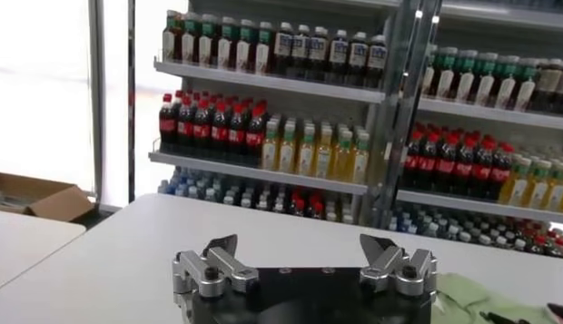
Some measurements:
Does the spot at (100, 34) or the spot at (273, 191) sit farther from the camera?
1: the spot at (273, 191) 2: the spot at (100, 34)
2: the spot at (100, 34)
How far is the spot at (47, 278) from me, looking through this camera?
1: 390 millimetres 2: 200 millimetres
1: 390 millimetres
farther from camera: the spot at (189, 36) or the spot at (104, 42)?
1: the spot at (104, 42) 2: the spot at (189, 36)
1: the spot at (104, 42)
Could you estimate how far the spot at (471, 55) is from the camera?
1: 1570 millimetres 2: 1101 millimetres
2: 1101 millimetres
